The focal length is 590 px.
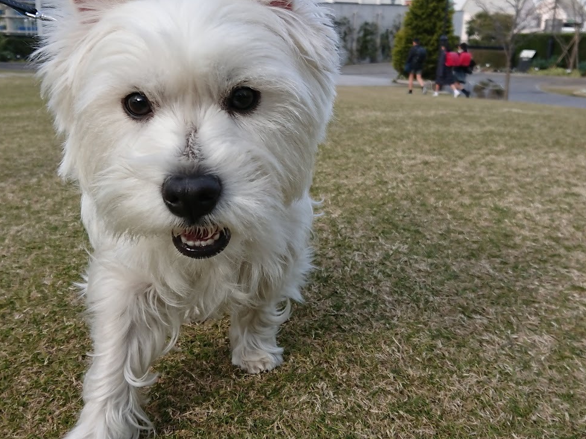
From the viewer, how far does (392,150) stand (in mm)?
6570

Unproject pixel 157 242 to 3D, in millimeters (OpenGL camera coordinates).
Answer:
(-449, -76, -1945)

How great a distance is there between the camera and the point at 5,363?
7.74ft

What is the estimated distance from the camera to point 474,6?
71656mm

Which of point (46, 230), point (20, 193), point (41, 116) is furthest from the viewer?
point (41, 116)

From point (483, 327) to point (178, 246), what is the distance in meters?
1.58

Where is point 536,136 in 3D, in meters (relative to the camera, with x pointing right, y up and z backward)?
(3.04, 1.04, -7.55)

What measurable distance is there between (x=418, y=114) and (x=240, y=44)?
28.6ft

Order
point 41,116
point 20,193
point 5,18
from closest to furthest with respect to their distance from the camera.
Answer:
1. point 20,193
2. point 41,116
3. point 5,18

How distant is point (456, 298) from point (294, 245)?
1091 millimetres

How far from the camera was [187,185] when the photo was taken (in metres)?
1.61

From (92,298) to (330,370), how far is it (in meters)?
0.97

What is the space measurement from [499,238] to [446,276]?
2.55ft

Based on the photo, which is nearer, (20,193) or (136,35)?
(136,35)

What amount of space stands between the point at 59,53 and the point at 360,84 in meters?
25.0

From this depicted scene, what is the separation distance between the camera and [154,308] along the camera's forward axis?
2084 millimetres

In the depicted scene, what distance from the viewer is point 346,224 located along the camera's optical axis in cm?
404

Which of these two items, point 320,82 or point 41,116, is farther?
point 41,116

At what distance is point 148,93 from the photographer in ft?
6.05

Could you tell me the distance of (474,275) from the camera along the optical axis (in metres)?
3.29

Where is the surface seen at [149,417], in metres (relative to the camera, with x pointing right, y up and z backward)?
(-0.52, -0.71, -2.14)

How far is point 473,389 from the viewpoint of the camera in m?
2.28

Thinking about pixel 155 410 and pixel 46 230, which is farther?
pixel 46 230
